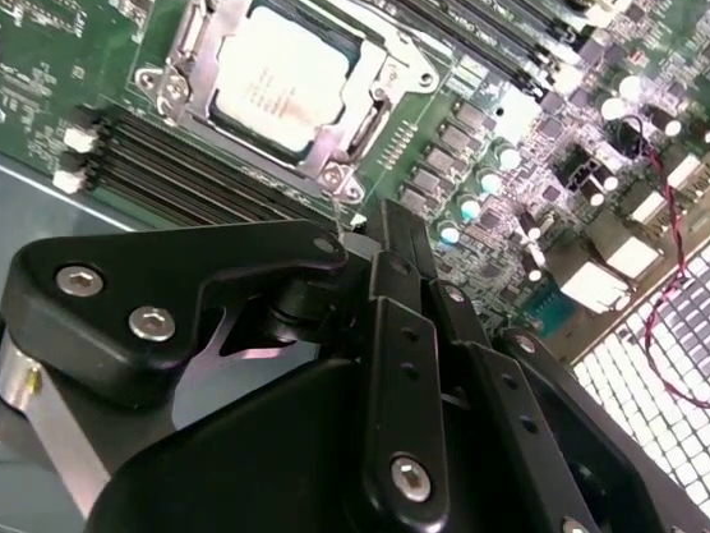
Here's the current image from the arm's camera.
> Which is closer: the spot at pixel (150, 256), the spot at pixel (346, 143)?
the spot at pixel (150, 256)
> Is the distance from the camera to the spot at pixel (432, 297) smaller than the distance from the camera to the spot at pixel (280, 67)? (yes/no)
yes
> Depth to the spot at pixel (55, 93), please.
20.5 centimeters
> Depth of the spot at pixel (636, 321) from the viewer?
20.2 centimeters
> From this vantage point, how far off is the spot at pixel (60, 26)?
19.1 centimeters
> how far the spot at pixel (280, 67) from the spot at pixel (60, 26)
8.7 centimeters
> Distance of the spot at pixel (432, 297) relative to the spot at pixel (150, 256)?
6.6 centimeters
